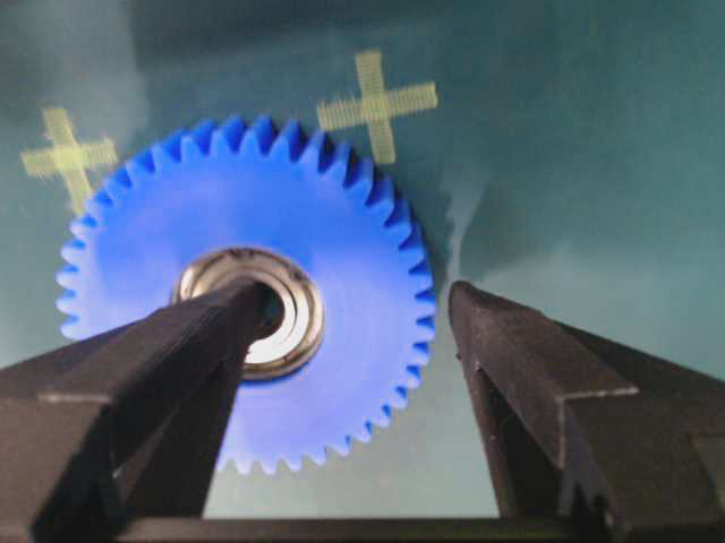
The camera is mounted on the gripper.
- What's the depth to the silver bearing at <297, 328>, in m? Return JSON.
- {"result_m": 0.166}
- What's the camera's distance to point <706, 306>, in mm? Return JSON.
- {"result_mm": 178}
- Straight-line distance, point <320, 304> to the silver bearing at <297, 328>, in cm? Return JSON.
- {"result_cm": 0.8}
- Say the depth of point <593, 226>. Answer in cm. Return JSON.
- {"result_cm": 17.1}
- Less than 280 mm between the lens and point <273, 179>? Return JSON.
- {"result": true}
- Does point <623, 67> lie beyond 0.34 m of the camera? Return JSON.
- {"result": false}
